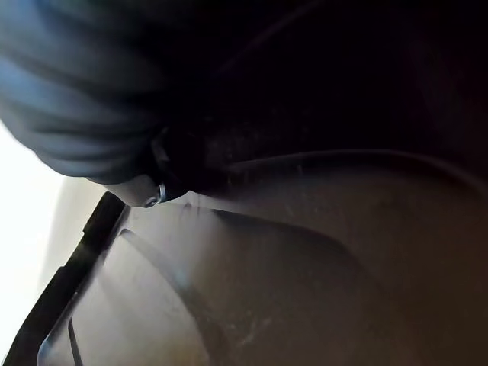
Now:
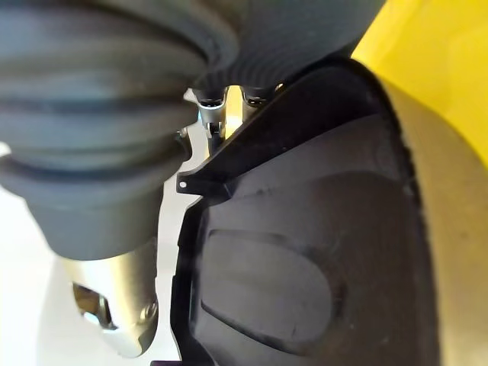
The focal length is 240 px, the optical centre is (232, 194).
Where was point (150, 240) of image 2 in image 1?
on the gripper
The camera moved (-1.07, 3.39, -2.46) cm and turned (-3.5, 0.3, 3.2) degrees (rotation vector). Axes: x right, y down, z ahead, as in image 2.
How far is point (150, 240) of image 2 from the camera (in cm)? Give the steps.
In image 1: it moves with the camera, so can't triangulate
Estimated depth ≈ 7.5 cm
